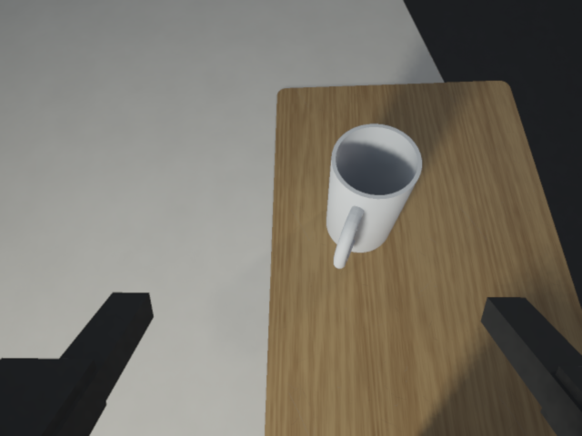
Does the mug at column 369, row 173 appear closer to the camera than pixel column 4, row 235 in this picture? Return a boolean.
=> True
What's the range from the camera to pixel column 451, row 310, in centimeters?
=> ~32.1 cm.
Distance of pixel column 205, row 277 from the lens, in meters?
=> ~0.349 m.
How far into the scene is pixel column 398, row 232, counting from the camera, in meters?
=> ~0.355 m.
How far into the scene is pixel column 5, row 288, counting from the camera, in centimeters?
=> ~35.7 cm.
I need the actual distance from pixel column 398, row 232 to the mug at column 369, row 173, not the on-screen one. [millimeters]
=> ~71 mm.
